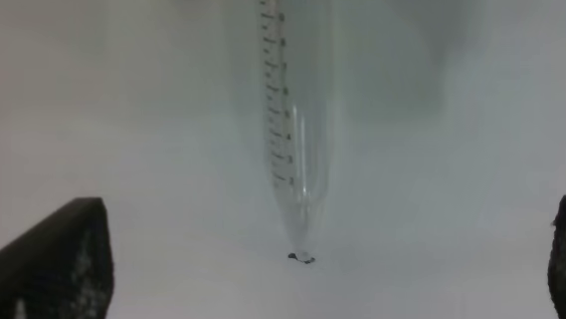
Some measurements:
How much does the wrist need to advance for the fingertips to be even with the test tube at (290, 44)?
0.06m.
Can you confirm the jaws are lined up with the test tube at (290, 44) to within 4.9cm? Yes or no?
Yes.
